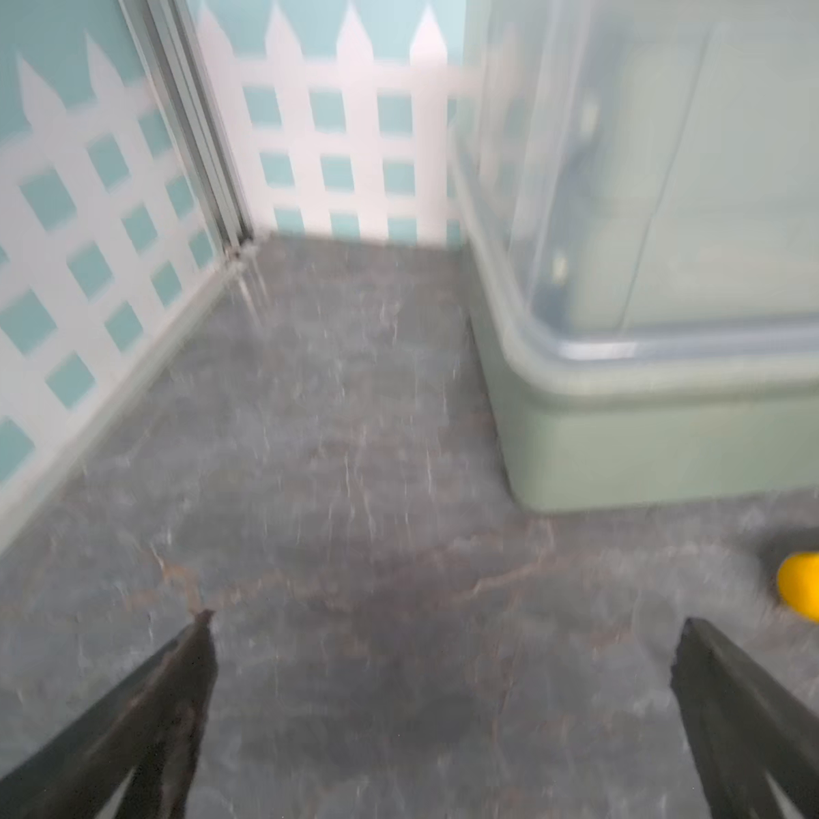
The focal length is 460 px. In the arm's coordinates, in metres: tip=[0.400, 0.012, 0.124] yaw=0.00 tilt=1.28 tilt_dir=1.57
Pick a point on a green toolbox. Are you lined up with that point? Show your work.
Green toolbox: at (776, 398)
Where the gripper would land if lowered straight down: (448, 767)
Error right in the image: about 0.114 m
Error up in the image: about 0.078 m
Image right, in the arm's axes = (cos(yaw), sin(yaw)) = (cos(0.00), sin(0.00)) = (1.000, 0.000)
Image up, in the arm's axes = (-sin(yaw), cos(yaw)) = (0.000, 1.000)
Move = error right * image right + error up * image up = 0.114 * (1.000, 0.000) + 0.078 * (0.000, 1.000) = (0.114, 0.078) m
New position = tip + move = (0.400, 0.012) + (0.114, 0.078) = (0.514, 0.090) m
Distance to move = sqrt(0.114^2 + 0.078^2) = 0.138 m
Lined up (within 0.02 m)? 0.138 >= 0.02, so no
